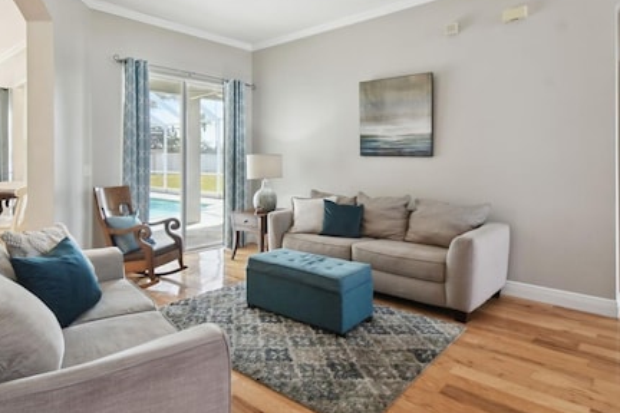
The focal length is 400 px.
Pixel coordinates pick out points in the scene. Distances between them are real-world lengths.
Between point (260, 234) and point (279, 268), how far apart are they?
1.65 meters

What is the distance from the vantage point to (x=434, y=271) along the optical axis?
320 cm

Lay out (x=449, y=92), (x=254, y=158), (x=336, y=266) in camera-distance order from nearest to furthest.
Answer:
1. (x=336, y=266)
2. (x=449, y=92)
3. (x=254, y=158)

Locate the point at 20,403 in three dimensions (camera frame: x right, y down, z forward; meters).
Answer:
(-0.72, 0.49, 0.99)

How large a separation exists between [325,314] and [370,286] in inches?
17.3

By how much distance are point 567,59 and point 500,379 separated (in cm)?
256

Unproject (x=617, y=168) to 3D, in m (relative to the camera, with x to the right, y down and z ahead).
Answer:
(2.42, -0.32, 3.25)

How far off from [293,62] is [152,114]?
6.43 ft

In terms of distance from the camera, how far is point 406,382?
2.31m

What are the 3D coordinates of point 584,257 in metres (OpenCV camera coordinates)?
(2.20, 0.39, 3.37)

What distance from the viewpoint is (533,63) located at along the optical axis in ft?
11.2

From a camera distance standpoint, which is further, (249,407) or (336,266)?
(336,266)

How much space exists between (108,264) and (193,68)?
3.28 meters

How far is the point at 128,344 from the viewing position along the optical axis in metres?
1.67

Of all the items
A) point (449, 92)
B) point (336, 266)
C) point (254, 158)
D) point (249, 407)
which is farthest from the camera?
point (254, 158)

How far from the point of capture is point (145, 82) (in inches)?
169

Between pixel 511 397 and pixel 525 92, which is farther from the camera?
pixel 525 92

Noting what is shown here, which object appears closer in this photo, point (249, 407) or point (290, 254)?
point (249, 407)

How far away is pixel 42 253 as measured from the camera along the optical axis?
2.02m

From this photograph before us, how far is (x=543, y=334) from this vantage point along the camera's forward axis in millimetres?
2971

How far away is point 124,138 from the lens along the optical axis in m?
4.28

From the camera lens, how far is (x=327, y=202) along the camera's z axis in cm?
414

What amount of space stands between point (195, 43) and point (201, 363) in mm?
4650
